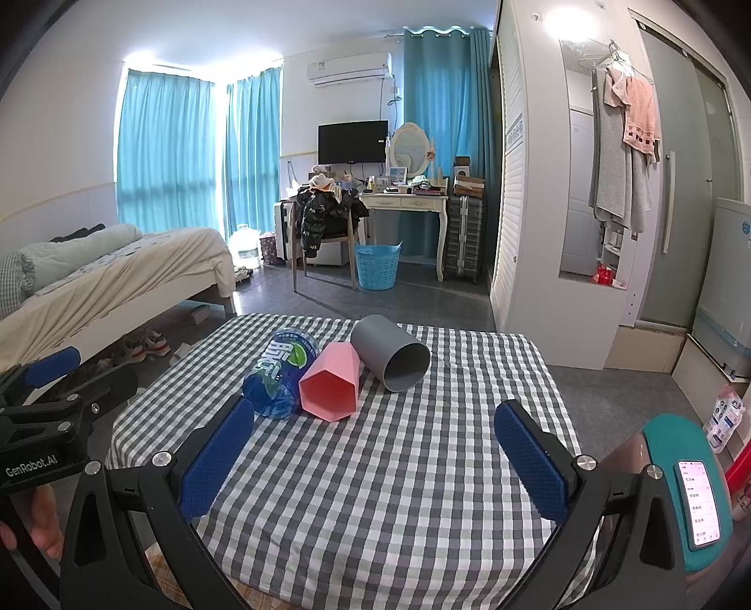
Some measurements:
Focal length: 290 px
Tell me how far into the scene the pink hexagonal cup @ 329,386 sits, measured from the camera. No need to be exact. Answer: The camera is 0.30 meters from the pink hexagonal cup @ 329,386.
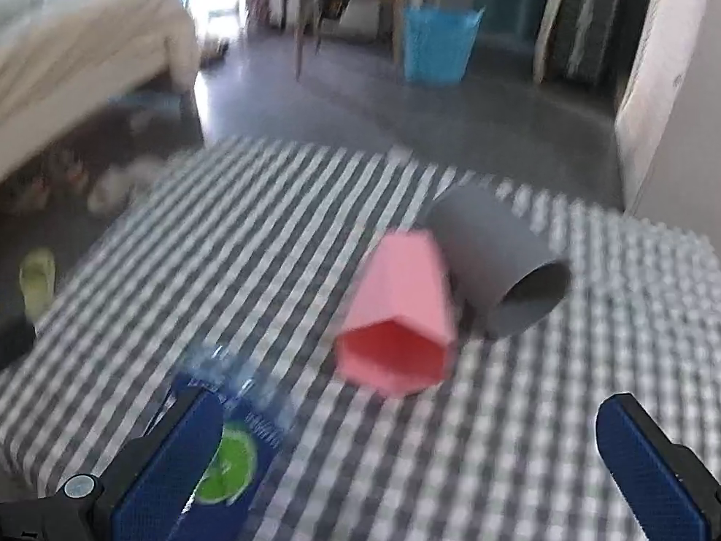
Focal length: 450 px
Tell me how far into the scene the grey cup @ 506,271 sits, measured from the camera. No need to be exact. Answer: The camera is 0.27 meters from the grey cup @ 506,271.
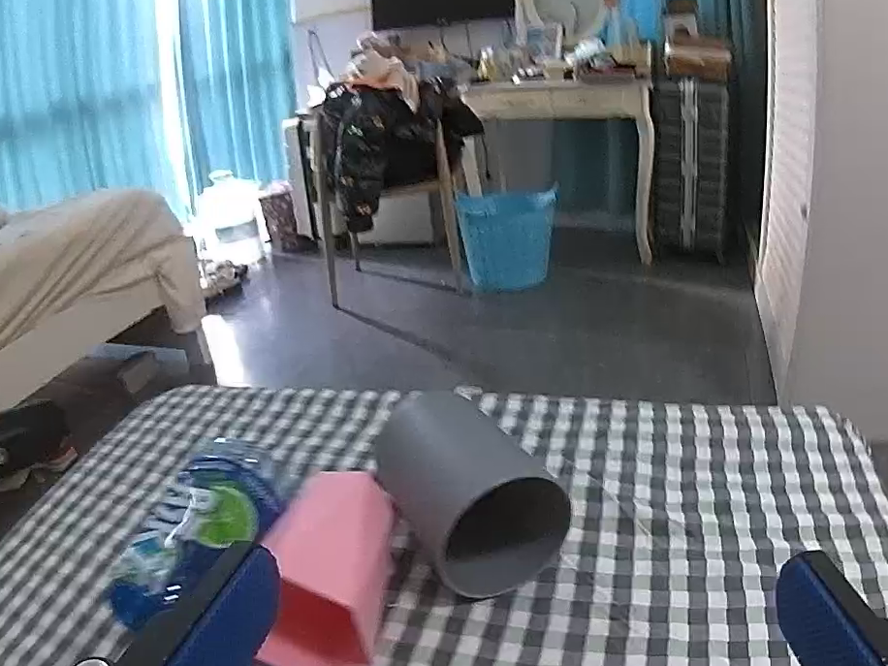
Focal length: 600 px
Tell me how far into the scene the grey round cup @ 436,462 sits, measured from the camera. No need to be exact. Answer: The camera is 0.28 meters from the grey round cup @ 436,462.
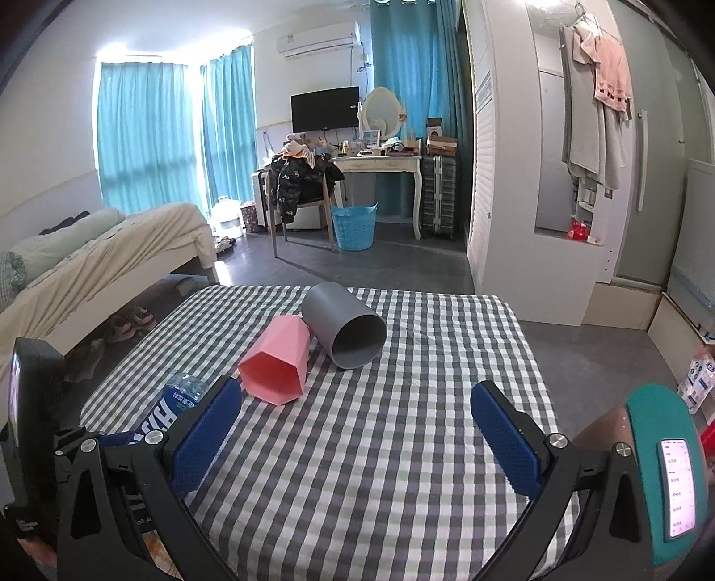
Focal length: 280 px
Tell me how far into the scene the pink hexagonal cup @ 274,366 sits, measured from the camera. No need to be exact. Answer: The camera is 0.25 meters from the pink hexagonal cup @ 274,366.
